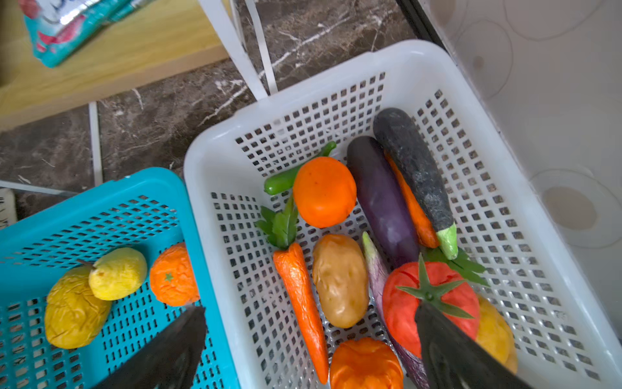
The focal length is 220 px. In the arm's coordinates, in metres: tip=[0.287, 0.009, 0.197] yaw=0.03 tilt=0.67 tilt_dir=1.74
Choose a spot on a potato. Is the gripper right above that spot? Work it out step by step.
Potato: at (339, 279)
Where the gripper would land: (321, 272)
Offset right in the image ≈ 0.018 m
Offset up in the image ≈ -0.007 m
Image right, in the arm's axes = (cos(yaw), sin(yaw)) = (cos(0.03), sin(0.03)) = (1.000, 0.030)
Image up, in the arm's axes = (-sin(yaw), cos(yaw)) = (-0.030, 1.000)
Move = offset right × image right + offset up × image up = 0.018 × (1.000, 0.030) + (-0.007) × (-0.030, 1.000) = (0.018, -0.006) m
New position = tip + move = (0.287, 0.009) + (0.018, -0.006) = (0.305, 0.003) m
Length of the move = √(0.018² + (-0.006)²) = 0.019 m
Lined up (within 0.02 m)? 0.019 < 0.02, so yes
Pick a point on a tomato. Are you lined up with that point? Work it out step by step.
Tomato: at (431, 296)
Where the gripper would land: (321, 272)
Offset right in the image ≈ 0.091 m
Offset up in the image ≈ -0.012 m
Image right, in the arm's axes = (cos(yaw), sin(yaw)) = (cos(0.03), sin(0.03)) = (1.000, 0.030)
Image up, in the arm's axes = (-sin(yaw), cos(yaw)) = (-0.030, 1.000)
Move = offset right × image right + offset up × image up = 0.091 × (1.000, 0.030) + (-0.012) × (-0.030, 1.000) = (0.091, -0.009) m
New position = tip + move = (0.287, 0.009) + (0.091, -0.009) = (0.378, 0.000) m
Length of the move = √(0.091² + (-0.009)²) = 0.091 m
Lined up (within 0.02 m)? 0.091 ≥ 0.02, so no
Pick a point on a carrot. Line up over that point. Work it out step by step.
Carrot: at (294, 279)
Where the gripper would land: (321, 272)
Offset right in the image ≈ -0.031 m
Offset up in the image ≈ -0.010 m
Image right, in the arm's axes = (cos(yaw), sin(yaw)) = (cos(0.03), sin(0.03)) = (1.000, 0.030)
Image up, in the arm's axes = (-sin(yaw), cos(yaw)) = (-0.030, 1.000)
Move = offset right × image right + offset up × image up = -0.031 × (1.000, 0.030) + (-0.010) × (-0.030, 1.000) = (-0.031, -0.011) m
New position = tip + move = (0.287, 0.009) + (-0.031, -0.011) = (0.256, -0.002) m
Length of the move = √((-0.031)² + (-0.011)²) = 0.033 m
Already lined up (within 0.02 m)? 0.033 ≥ 0.02, so no
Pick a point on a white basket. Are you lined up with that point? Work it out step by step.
White basket: at (236, 141)
Where the gripper would land: (321, 272)
Offset right in the image ≈ -0.083 m
Offset up in the image ≈ 0.121 m
Image right, in the arm's axes = (cos(yaw), sin(yaw)) = (cos(0.03), sin(0.03)) = (1.000, 0.030)
Image up, in the arm's axes = (-sin(yaw), cos(yaw)) = (-0.030, 1.000)
Move = offset right × image right + offset up × image up = -0.083 × (1.000, 0.030) + 0.121 × (-0.030, 1.000) = (-0.087, 0.119) m
New position = tip + move = (0.287, 0.009) + (-0.087, 0.119) = (0.200, 0.128) m
Length of the move = √((-0.087)² + 0.119²) = 0.147 m
Lined up (within 0.02 m)? 0.147 ≥ 0.02, so no
